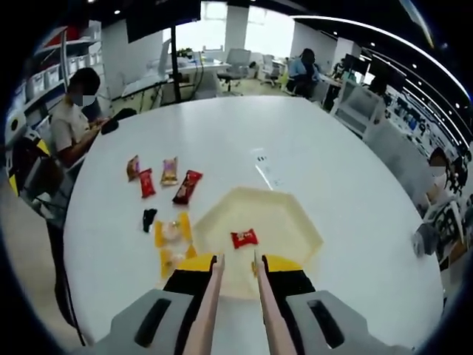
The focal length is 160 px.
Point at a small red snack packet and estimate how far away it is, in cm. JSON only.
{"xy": [242, 238], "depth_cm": 25.1}
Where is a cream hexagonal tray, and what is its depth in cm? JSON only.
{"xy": [286, 233], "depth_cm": 26.8}
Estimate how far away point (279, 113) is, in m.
0.616
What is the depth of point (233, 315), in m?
0.175
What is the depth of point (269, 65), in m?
3.281
